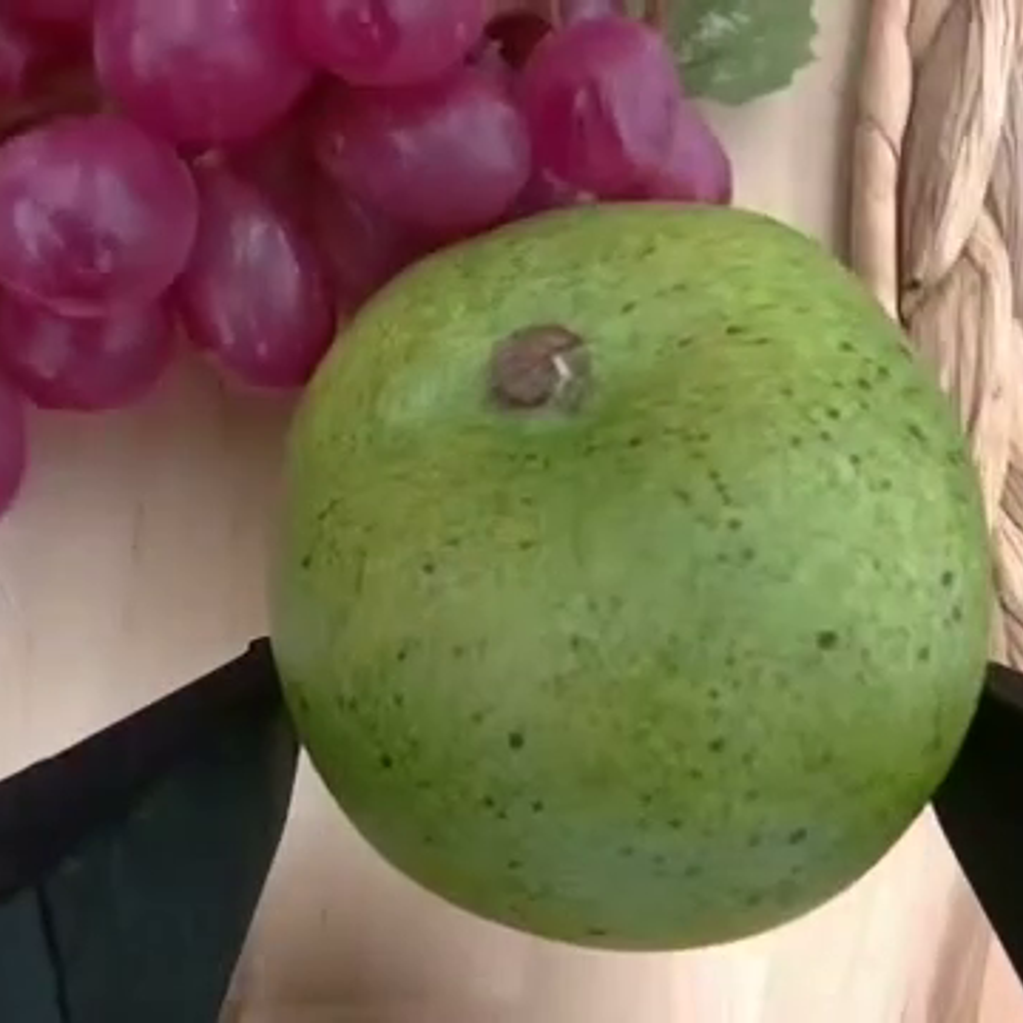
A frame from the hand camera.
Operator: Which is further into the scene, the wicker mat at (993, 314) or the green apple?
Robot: wicker mat
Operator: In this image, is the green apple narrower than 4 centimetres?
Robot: No.
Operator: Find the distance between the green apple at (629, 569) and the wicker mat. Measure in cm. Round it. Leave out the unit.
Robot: 10
